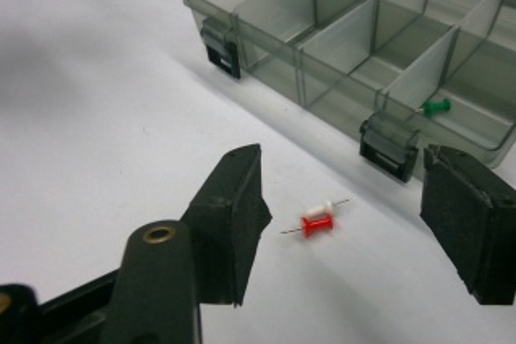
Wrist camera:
How wide does the hand have to open to take the black latch located at (388, 137)? ~2.6 cm
Depth estimate for the black latch located at (388, 137), please. ~14.7 cm
What's the camera's distance to the red pushpin located at (317, 218)? ~15.6 cm
Find the depth of the green pushpin located at (434, 107). ~18.8 cm
